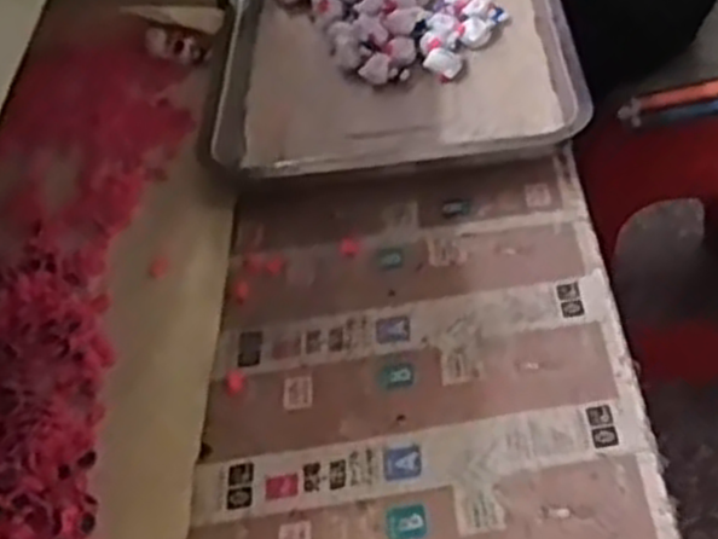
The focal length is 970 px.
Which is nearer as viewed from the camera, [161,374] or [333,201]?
[161,374]

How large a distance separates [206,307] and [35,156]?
209 millimetres

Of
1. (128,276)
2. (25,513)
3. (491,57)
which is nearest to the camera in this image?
(25,513)

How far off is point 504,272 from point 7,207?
346 mm

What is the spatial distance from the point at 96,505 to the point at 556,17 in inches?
18.32

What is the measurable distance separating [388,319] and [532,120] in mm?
198

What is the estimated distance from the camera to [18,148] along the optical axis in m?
0.729

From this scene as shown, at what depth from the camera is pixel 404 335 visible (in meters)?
0.575

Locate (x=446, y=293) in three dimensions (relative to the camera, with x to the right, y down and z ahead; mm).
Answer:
(54, 15, 596)

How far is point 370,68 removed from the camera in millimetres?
769

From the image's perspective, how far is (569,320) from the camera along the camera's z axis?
0.556 m

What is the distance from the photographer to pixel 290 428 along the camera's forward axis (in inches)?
21.24

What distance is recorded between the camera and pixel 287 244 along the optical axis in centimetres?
66.3

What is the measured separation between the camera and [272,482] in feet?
1.689

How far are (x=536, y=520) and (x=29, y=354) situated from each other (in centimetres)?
30.5

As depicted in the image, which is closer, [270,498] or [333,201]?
[270,498]

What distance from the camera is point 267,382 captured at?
565 mm

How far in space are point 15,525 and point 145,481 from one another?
62 mm

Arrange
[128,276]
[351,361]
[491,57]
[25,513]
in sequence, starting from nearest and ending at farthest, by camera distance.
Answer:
[25,513]
[351,361]
[128,276]
[491,57]

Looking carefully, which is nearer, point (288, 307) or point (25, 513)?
point (25, 513)

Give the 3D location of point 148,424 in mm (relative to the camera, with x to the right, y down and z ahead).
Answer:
(-112, 85, 547)

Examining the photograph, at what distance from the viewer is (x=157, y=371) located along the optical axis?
0.573 m

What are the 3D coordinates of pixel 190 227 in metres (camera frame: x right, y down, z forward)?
(-0.107, -0.026, 0.659)
